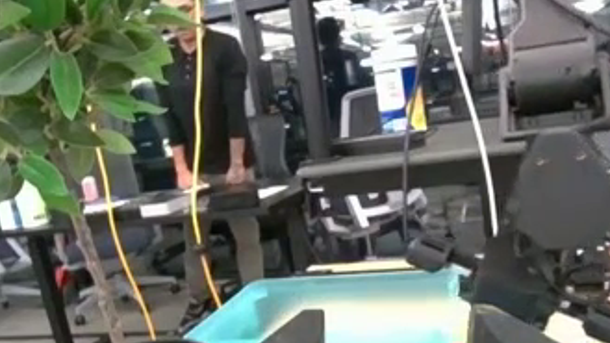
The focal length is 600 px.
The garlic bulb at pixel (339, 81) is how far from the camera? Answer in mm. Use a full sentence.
This photo doesn't show any garlic bulb.
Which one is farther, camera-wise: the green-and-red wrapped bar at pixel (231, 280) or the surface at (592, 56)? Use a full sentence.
I can't spot any green-and-red wrapped bar.
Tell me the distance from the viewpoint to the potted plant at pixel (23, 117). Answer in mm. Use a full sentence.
The depth of the potted plant at pixel (23, 117) is 341 mm.
